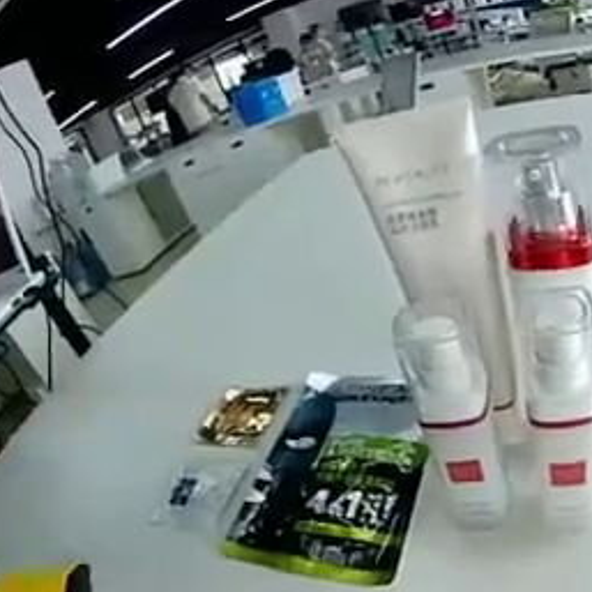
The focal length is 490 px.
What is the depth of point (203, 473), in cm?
33.7
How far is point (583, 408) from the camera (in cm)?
15.7
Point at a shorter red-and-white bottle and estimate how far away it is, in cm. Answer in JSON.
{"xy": [438, 358], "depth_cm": 16.8}
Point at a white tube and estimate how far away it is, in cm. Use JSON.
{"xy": [413, 162], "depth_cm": 18.5}
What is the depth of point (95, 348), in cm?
63.6
